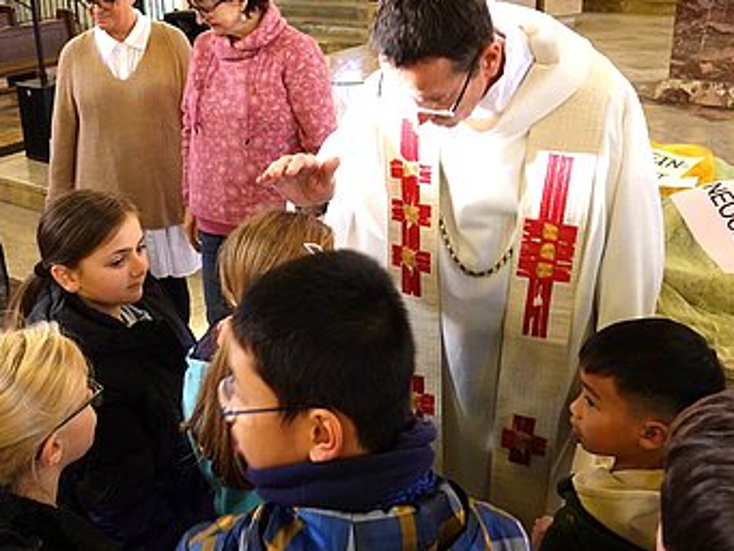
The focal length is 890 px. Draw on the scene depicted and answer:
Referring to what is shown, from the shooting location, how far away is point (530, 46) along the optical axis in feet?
6.24

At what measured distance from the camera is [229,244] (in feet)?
5.69

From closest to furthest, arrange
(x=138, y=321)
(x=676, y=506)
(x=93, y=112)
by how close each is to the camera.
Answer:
(x=676, y=506) < (x=138, y=321) < (x=93, y=112)

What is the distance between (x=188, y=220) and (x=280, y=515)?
205 cm

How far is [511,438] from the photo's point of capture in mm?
2158

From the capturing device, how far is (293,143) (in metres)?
2.66

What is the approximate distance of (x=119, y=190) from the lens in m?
2.90

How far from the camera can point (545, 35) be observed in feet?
6.23

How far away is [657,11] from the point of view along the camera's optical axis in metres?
9.06

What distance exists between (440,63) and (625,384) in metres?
0.65

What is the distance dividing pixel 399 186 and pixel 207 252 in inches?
36.6

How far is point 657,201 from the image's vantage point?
6.40 feet

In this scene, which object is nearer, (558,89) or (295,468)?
(295,468)

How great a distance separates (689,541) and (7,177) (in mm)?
5071

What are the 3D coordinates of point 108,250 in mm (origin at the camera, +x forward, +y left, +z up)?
(1828, 542, 52)

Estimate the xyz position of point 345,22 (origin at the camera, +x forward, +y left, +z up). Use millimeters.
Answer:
(10066, 249, 2867)

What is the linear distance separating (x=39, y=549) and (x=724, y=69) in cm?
457

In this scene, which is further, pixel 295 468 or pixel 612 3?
pixel 612 3

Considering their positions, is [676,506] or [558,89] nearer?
[676,506]

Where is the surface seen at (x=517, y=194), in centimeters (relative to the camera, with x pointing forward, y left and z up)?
(198, -33, 18)

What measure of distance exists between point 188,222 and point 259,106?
55cm

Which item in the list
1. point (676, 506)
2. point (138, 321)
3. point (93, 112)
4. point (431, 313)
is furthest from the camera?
point (93, 112)

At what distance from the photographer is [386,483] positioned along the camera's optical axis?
0.97m
